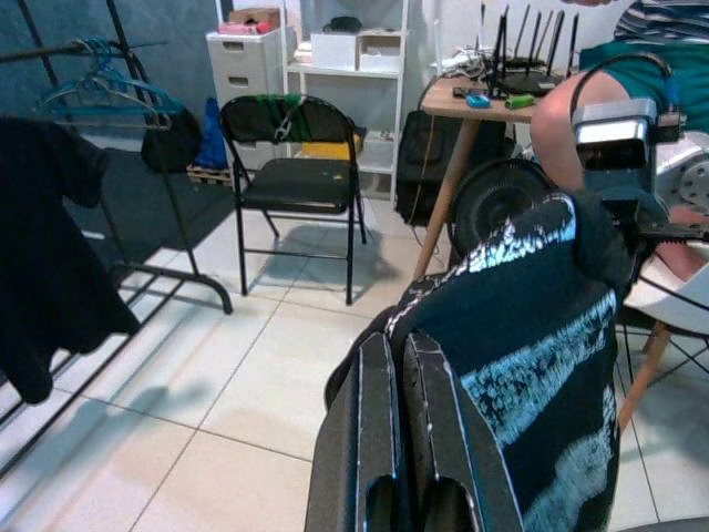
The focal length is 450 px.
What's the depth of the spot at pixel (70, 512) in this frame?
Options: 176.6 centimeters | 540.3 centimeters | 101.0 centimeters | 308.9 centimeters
101.0 centimeters
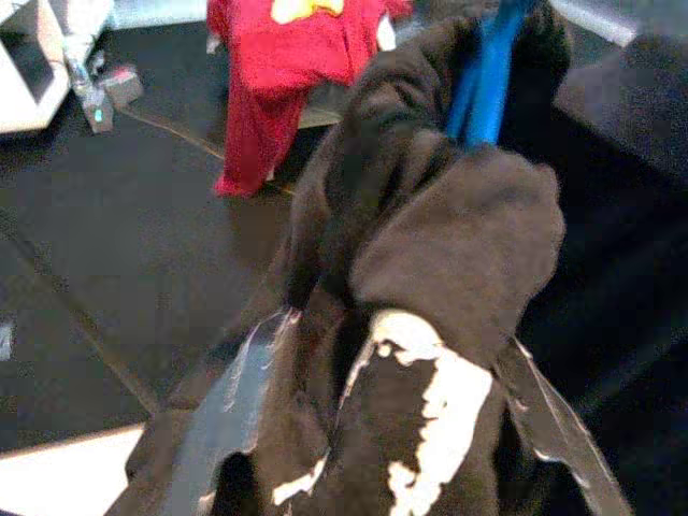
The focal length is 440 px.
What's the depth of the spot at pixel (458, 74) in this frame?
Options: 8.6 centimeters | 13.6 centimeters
13.6 centimeters
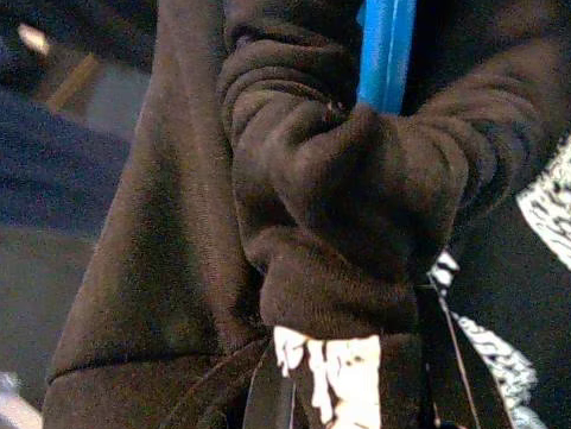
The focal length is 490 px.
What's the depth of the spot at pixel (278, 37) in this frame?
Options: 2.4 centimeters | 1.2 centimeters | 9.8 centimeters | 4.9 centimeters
9.8 centimeters
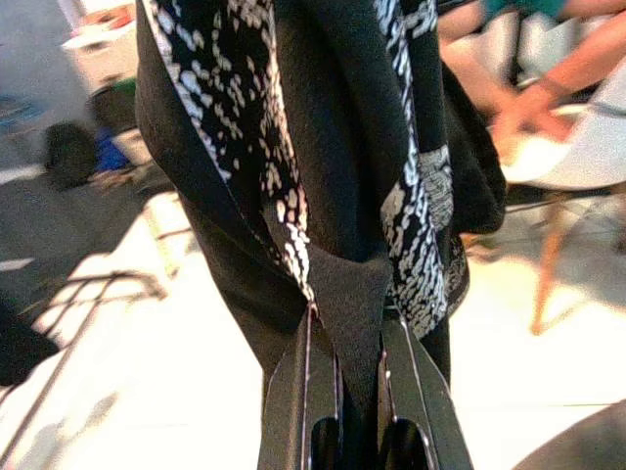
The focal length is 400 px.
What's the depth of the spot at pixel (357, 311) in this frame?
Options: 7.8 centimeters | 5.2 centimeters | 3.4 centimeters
7.8 centimeters
